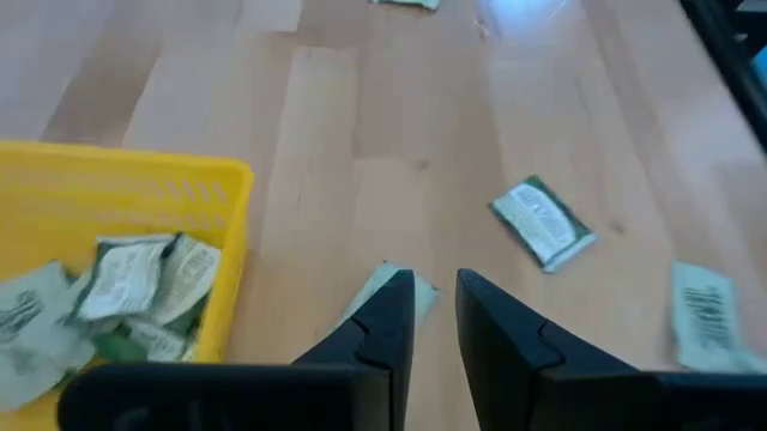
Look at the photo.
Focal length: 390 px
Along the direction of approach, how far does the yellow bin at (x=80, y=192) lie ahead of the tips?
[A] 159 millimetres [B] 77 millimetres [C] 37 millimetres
B
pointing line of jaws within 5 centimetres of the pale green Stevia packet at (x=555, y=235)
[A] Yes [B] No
B
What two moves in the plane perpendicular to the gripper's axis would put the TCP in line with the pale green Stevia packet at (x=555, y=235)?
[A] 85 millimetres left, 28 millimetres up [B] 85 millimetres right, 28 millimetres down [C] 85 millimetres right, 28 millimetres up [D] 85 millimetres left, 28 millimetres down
B
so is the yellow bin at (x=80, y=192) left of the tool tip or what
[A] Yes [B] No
A
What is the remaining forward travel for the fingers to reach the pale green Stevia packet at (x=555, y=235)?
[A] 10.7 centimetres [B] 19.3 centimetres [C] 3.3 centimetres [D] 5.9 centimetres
A
